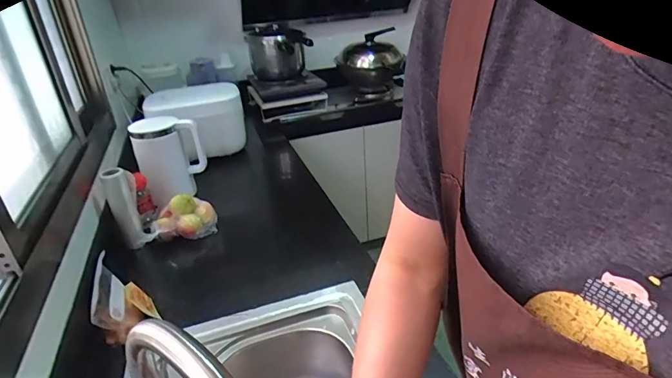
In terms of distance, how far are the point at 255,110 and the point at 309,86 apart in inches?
10.87

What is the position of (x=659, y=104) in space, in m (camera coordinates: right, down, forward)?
(0.134, -0.035, 0.176)

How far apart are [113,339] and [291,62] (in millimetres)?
1403

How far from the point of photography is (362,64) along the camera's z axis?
1.98 metres

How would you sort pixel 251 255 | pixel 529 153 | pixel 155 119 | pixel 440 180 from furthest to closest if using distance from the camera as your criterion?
pixel 251 255 → pixel 155 119 → pixel 440 180 → pixel 529 153

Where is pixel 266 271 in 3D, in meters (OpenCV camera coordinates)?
(-0.301, 0.360, 1.843)

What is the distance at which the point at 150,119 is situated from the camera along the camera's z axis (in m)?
1.20

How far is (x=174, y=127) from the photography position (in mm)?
1157

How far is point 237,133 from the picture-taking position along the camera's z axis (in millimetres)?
1474

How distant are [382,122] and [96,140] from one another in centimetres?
128.6

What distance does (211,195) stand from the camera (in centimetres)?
153.8

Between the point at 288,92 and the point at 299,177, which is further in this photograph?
the point at 299,177

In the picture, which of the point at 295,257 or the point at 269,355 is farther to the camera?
the point at 295,257

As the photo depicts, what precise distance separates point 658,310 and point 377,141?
6.103 feet

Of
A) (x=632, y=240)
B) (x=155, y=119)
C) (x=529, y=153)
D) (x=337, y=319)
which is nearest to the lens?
(x=632, y=240)

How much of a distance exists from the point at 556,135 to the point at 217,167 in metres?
1.43

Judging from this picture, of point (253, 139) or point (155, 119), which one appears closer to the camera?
point (155, 119)

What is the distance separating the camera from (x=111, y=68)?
1.42m

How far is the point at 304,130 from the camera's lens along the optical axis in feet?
5.88

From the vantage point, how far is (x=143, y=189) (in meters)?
1.07

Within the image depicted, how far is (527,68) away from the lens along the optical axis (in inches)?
9.39

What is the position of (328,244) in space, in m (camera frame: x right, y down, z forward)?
(-0.038, 0.279, 2.148)

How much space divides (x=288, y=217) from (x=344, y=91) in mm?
639
